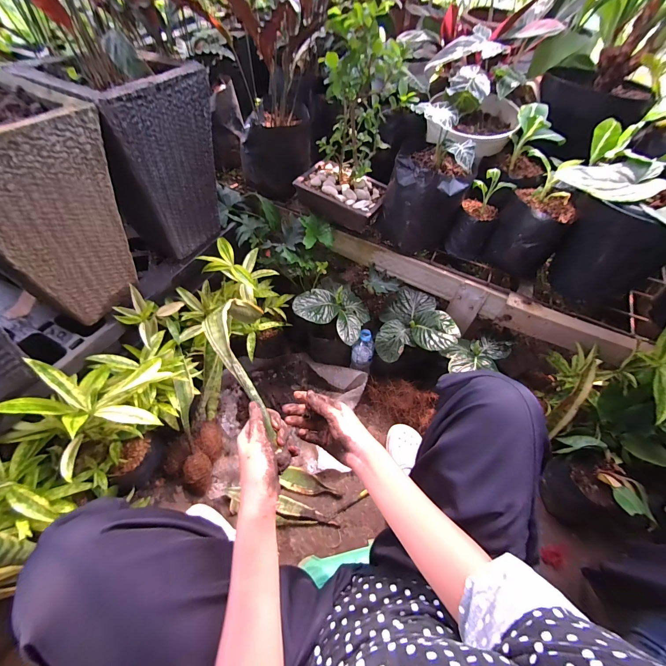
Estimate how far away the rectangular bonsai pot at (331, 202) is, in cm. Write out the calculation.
Edge pixels: (296, 178), (377, 212)
Physical size ≈ 24.9 cm
Size in the image = sqrt((377 - 296)^2 + (212 - 178)^2) = 88 px
Focal length ≈ 300 px
Depth = focal length * physical size / size in the image = 300 * 24.9 / 88 = 84.9 cm
